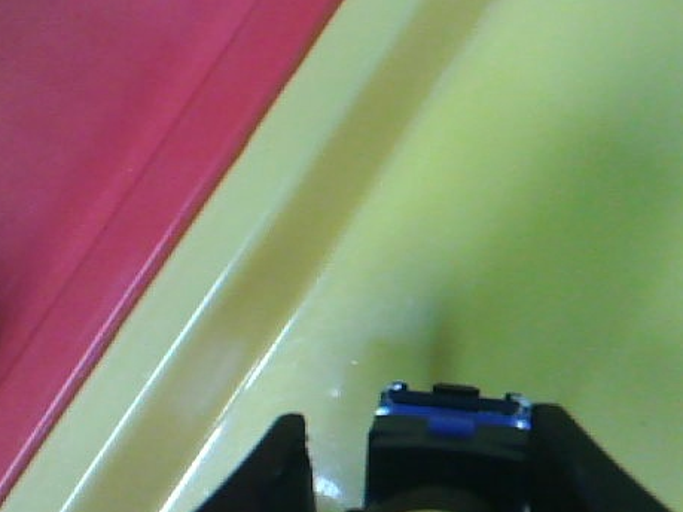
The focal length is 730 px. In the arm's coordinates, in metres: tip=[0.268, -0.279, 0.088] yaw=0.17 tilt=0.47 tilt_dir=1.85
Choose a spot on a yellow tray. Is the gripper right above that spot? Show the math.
Yellow tray: pixel (572, 165)
Where the gripper would land: (432, 468)
Offset right in the picture ≈ 0.035 m
Offset up in the picture ≈ 0.065 m
Picture right, in the arm's axes = (cos(yaw), sin(yaw)) = (cos(0.17), sin(0.17)) = (0.986, 0.169)
Picture up, in the arm's axes = (-sin(yaw), cos(yaw)) = (-0.169, 0.986)
Move = offset right × picture right + offset up × picture up = 0.035 × (0.986, 0.169) + 0.065 × (-0.169, 0.986) = (0.024, 0.070) m
New position = tip + move = (0.268, -0.279) + (0.024, 0.070) = (0.292, -0.209) m
Distance to move = √(0.024² + 0.070²) = 0.074 m
Lined up (within 0.02 m)? 0.074 ≥ 0.02, so no
